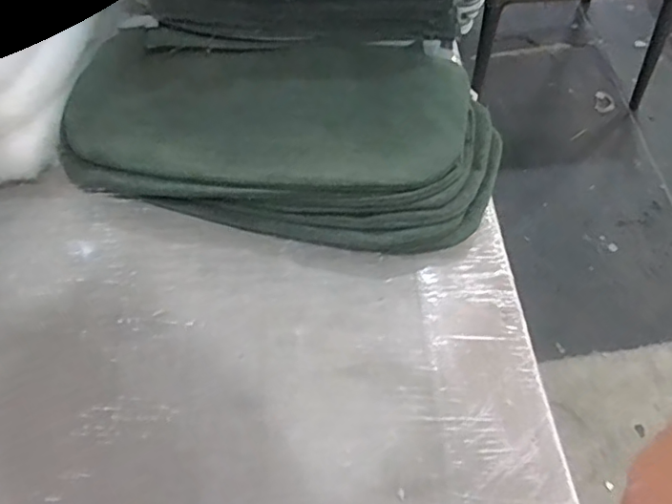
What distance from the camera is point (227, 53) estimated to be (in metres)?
0.72

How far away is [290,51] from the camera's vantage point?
0.74m

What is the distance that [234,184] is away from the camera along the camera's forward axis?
0.61 meters

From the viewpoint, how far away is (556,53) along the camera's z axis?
1.79 m

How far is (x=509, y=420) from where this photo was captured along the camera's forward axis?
52.3 cm

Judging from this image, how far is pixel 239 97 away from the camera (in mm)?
697

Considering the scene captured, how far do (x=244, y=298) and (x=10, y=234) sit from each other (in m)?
0.29

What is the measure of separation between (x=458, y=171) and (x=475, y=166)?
2.5cm

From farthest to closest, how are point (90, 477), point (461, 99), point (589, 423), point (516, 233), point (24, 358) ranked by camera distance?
point (516, 233) → point (589, 423) → point (461, 99) → point (24, 358) → point (90, 477)

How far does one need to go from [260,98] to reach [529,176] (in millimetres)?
999

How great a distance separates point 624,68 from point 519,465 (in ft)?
5.26

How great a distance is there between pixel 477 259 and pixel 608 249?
0.97 meters

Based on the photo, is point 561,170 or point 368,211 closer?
point 368,211

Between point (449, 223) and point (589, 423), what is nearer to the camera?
point (449, 223)

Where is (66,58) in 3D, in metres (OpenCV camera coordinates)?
(-0.328, -0.235, 0.700)

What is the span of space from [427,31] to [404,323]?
0.39 metres

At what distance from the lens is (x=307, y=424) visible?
53.0 cm

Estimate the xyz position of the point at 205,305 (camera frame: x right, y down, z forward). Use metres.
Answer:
(-0.135, 0.056, 0.595)

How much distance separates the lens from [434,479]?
49.8 cm

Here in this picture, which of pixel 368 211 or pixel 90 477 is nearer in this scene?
pixel 90 477

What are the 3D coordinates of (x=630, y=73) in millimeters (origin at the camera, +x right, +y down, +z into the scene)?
(883, -537, 1724)

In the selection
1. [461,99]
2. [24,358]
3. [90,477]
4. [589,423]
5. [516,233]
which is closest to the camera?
[90,477]

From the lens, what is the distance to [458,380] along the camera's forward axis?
1.773 ft
